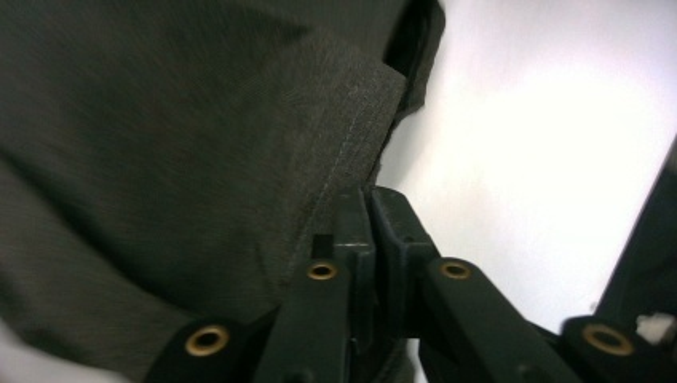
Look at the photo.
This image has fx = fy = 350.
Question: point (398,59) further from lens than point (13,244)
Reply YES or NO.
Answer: YES

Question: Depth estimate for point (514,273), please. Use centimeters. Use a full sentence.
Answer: The estimated depth of point (514,273) from the camera is 18.7 cm.

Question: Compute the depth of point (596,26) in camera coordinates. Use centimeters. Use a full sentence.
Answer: Along the camera's viewing axis, point (596,26) is 24.4 cm out.

